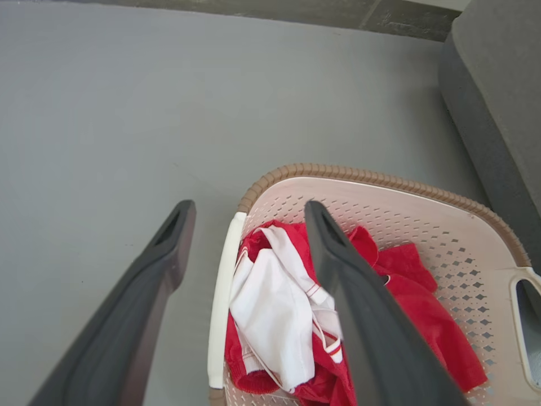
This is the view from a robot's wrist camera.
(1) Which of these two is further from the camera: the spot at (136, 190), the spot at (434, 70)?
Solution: The spot at (434, 70).
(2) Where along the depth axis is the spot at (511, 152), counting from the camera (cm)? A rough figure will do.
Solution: About 37 centimetres.
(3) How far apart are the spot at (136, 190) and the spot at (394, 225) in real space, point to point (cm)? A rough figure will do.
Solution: About 30 centimetres.
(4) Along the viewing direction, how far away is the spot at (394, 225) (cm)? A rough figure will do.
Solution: About 32 centimetres.
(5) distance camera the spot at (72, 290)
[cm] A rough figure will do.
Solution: About 26 centimetres.
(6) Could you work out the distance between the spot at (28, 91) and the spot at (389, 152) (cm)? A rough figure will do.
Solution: About 52 centimetres.
